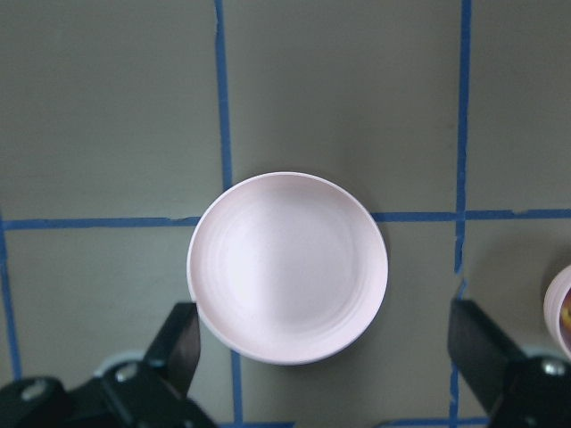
Could a parallel gripper set to 500 mm close around the pale-pink plate at (288, 265)? Write 1 for yes and 0 for no. Answer: 1
